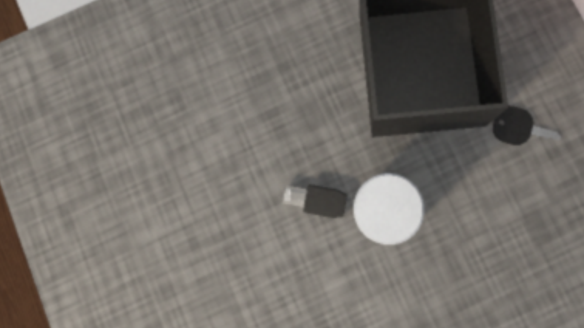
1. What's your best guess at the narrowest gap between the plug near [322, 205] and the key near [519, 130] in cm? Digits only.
10.6
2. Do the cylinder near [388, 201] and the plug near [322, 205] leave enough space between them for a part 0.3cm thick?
Yes
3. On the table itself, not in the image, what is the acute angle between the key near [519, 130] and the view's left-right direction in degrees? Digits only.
17
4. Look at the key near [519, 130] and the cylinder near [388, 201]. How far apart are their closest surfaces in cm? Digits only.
7.1
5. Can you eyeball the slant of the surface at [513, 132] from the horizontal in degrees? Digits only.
1
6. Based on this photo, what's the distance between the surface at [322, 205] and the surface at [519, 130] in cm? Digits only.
14.0
